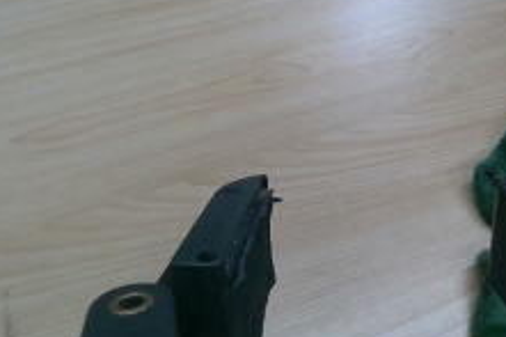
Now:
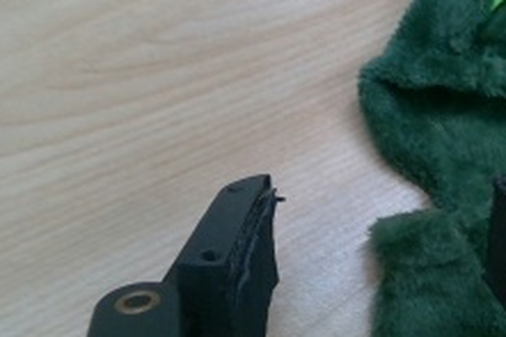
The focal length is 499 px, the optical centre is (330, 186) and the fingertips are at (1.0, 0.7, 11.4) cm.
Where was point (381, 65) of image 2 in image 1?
[489, 163]
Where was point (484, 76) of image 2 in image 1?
out of view
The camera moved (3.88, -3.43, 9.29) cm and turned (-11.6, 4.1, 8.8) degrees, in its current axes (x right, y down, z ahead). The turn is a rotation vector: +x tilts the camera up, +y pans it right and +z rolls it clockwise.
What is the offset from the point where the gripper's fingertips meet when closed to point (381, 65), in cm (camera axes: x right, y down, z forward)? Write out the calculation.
Match in image 1: (489, 163)
Lens distortion: small
Without the rotation = (489, 163) rotated by (11.6, -4.1, -8.8) degrees = (442, 39)
Parallax in x = 442 - 381 = 61 px
Pixels from centre = 442 - 330 = 112 px
Depth = (focal length × move right - pixels from centre × move ahead) / parallax = (499 × 3.88 - 112 × 9.29) / 61 = (1936.12 - 1040.48) / 61 = 895.64 / 61 = 14.7 cm
Right of the camera = (x - centre x) × depth / focal length = (381 - 330) × 14.7 / 499 = 1.5 cm
Down from the camera = (y - centre y) × depth / focal length = (65 - 186) × 14.7 / 499 = -3.6 cm
Offset = (right, down, depth) - fingertips = (1.5, -3.6, 14.7) - (1.0, 0.7, 11.4) = (0.5, -4.3, 3.3) cm
Between the fingers? no
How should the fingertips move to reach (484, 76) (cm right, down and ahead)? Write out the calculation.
Match in image 1: out of view, so can't triangulate
Depth ≈ 13.9 cm
Right of the camera = (x - centre x) × depth / focal length = (484 - 330) × 13.9 / 499 = 4.3 cm
Down from the camera = (y - centre y) × depth / focal length = (76 - 186) × 13.9 / 499 = -3.1 cm
Offset = (right, down, depth) - fingertips = (4.3, -3.1, 13.9) - (1.0, 0.7, 11.4) = (3.3, -3.8, 2.5) cm
Between the fingers? no
